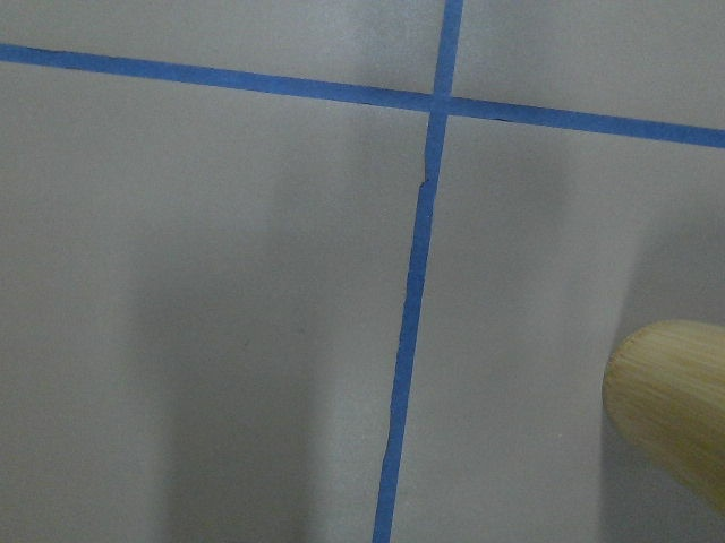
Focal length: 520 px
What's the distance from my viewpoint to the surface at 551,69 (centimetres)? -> 29.5 centimetres
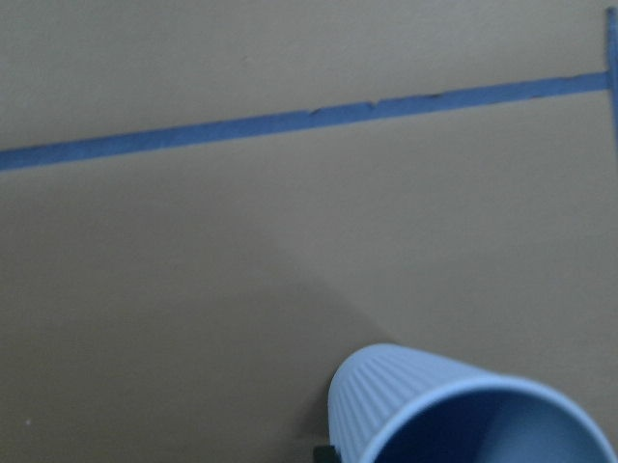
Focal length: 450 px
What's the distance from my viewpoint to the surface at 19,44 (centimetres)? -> 21.6 centimetres
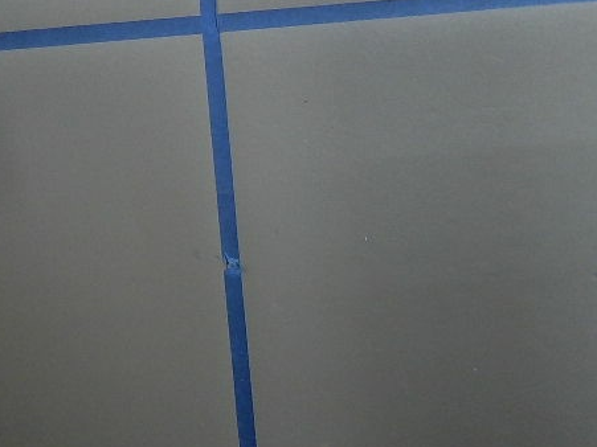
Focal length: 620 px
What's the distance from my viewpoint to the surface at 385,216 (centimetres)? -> 34.8 centimetres
